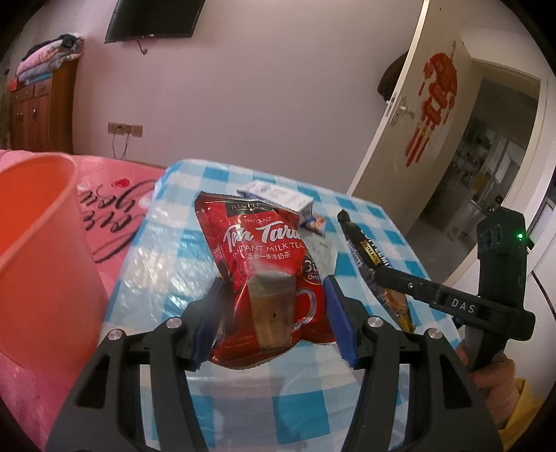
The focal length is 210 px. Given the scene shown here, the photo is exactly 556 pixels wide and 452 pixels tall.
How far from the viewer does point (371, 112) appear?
1286mm

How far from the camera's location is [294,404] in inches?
6.13

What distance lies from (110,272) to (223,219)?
32.7 centimetres

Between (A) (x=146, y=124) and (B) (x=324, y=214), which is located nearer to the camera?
(B) (x=324, y=214)

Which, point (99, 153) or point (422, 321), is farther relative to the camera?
point (99, 153)

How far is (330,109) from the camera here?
1.28 m

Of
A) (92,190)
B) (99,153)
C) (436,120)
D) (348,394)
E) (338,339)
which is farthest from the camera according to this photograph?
(99,153)

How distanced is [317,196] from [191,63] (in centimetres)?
127.6

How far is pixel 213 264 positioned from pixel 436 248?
3.49 metres

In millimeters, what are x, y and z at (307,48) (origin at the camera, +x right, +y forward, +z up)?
(209, 1002, 1145)

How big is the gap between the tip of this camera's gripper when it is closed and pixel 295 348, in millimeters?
130

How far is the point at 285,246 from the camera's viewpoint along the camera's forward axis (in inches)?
4.46

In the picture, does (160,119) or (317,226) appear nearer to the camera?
(317,226)

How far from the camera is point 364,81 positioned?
113.9 cm

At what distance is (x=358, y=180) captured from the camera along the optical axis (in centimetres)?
118.5

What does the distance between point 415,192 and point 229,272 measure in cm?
183.6

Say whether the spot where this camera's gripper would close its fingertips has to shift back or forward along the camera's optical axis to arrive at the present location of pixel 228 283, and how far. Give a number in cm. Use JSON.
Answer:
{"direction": "back", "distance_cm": 2.3}

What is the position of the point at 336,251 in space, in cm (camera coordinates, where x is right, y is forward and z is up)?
(10.7, 35.5, -4.1)

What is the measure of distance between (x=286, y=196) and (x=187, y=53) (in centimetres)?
137.2

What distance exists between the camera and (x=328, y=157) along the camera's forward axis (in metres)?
1.51

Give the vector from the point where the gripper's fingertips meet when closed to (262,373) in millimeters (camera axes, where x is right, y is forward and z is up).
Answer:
(-12, 46, -111)

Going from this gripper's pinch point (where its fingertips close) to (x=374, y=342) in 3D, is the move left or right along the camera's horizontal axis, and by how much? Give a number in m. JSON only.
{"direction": "right", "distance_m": 0.037}

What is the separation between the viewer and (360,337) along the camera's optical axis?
68mm

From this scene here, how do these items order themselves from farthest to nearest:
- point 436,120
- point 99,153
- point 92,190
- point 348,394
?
1. point 99,153
2. point 436,120
3. point 92,190
4. point 348,394

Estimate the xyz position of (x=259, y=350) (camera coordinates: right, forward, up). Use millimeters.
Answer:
(-8, 91, -59)

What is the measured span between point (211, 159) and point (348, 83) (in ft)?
3.70

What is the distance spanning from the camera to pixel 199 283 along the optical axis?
0.778ft
